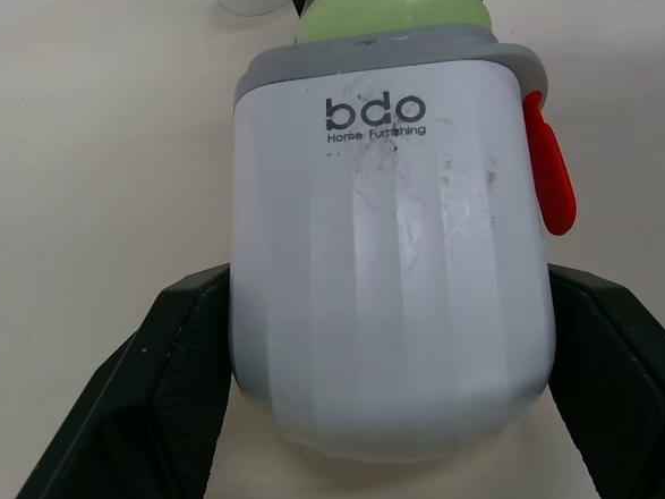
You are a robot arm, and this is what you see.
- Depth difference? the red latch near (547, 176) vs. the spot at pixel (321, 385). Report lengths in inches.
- 0.9 in
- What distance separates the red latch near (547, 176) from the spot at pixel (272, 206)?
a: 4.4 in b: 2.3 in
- b
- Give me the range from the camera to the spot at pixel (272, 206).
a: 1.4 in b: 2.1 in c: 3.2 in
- c
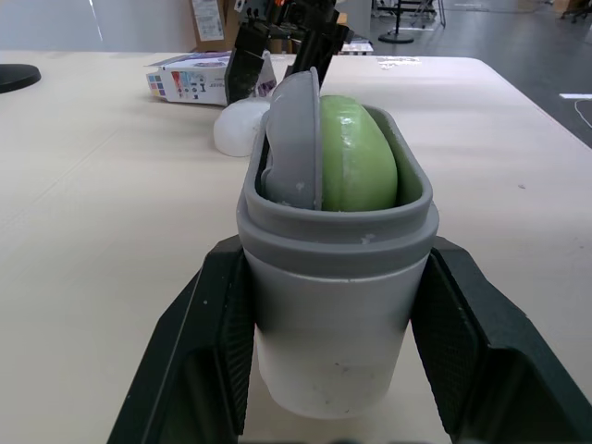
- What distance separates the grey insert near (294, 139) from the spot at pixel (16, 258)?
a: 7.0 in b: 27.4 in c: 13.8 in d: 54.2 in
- a
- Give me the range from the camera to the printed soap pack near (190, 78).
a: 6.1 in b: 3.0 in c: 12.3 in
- c
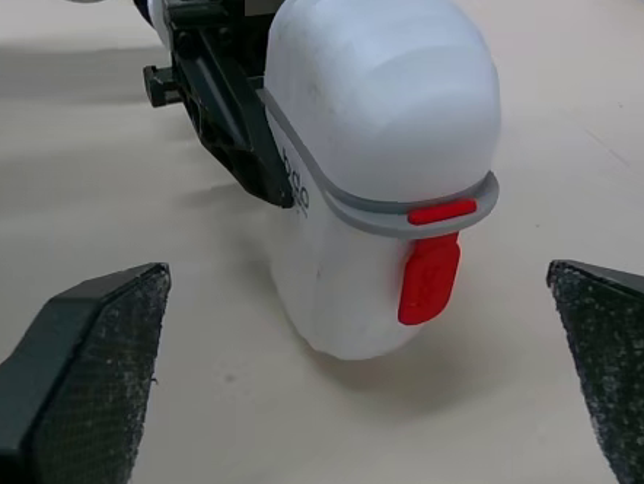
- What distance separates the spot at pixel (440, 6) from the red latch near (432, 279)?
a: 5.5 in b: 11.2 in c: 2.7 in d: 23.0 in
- c
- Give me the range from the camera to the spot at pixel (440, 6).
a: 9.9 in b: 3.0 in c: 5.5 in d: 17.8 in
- c
